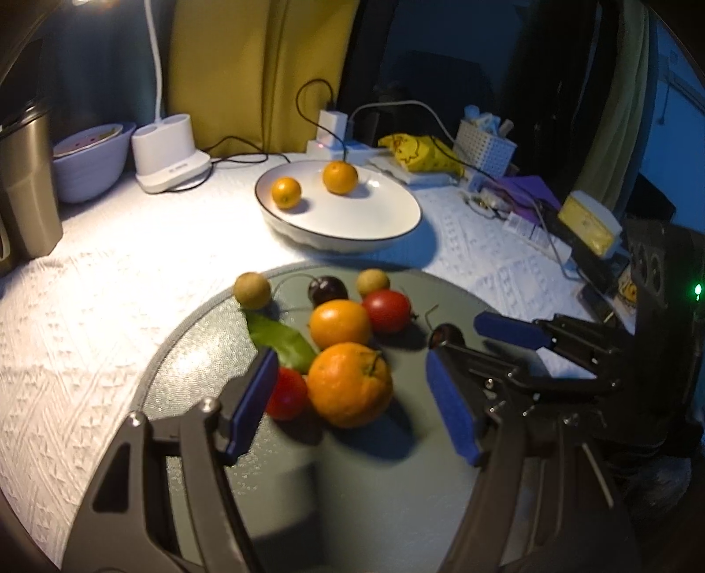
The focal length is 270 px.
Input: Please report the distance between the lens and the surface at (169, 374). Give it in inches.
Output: 5.1 in
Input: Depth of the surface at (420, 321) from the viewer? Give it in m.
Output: 0.202 m
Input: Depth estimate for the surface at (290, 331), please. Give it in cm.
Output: 17.1 cm
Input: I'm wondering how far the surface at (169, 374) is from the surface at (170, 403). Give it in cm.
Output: 1.9 cm
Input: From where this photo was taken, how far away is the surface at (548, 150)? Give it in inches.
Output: 28.3 in
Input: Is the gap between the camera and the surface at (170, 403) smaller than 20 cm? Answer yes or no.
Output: Yes
